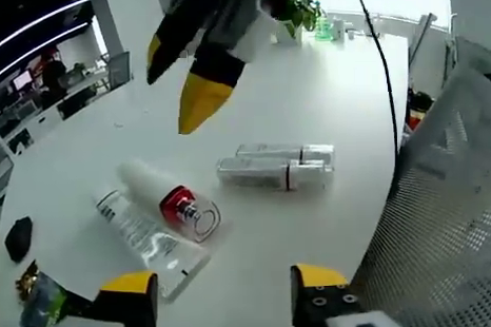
nearer item, the white container @ (244, 172) vs the potted plant @ (302, 10) = white container
the white container @ (244, 172) real-world length (millimeters) = 128
distance from the potted plant @ (302, 10) to the white container @ (244, 172) (millimeters) = 974
true width of the white container @ (244, 172) (millimeters) = 33
